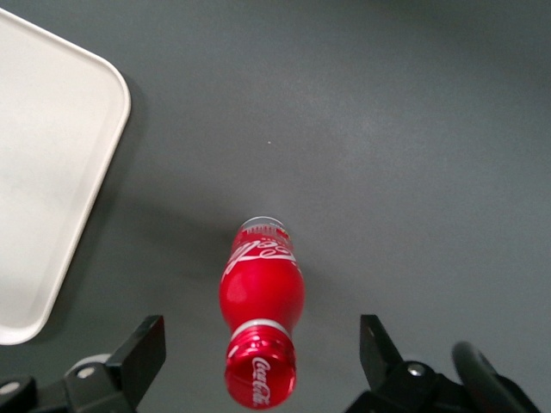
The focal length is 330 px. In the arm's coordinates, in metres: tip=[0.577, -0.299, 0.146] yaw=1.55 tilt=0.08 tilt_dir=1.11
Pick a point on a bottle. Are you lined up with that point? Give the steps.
Bottle: at (261, 284)
Going straight down, the gripper lands at: (258, 320)
Error right in the picture ≈ 0.002 m
Error up in the picture ≈ 0.013 m
Picture right, in the arm's axes = (cos(yaw), sin(yaw)) = (cos(1.55), sin(1.55)) = (0.021, 1.000)
Picture up, in the arm's axes = (-sin(yaw), cos(yaw)) = (-1.000, 0.021)
Move = error right * picture right + error up * picture up = 0.002 * (0.021, 1.000) + 0.013 * (-1.000, 0.021) = (-0.013, 0.002) m
Goal = tip + move = (0.577, -0.299) + (-0.013, 0.002) = (0.564, -0.297) m
Length of the move = sqrt((-0.013)^2 + 0.002^2) = 0.013 m
Lined up (within 0.02 m)? 0.013 < 0.02, so yes
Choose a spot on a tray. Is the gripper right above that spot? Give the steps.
Tray: at (64, 96)
Going straight down, the gripper lands at: (258, 320)
Error right in the picture ≈ -0.154 m
Error up in the picture ≈ 0.127 m
Picture right, in the arm's axes = (cos(yaw), sin(yaw)) = (cos(1.55), sin(1.55)) = (0.021, 1.000)
Picture up, in the arm's axes = (-sin(yaw), cos(yaw)) = (-1.000, 0.021)
Move = error right * picture right + error up * picture up = -0.154 * (0.021, 1.000) + 0.127 * (-1.000, 0.021) = (-0.130, -0.151) m
Goal = tip + move = (0.577, -0.299) + (-0.130, -0.151) = (0.447, -0.450) m
Length of the move = sqrt((-0.130)^2 + (-0.151)^2) = 0.199 m
Lined up (within 0.02 m)? 0.199 >= 0.02, so no
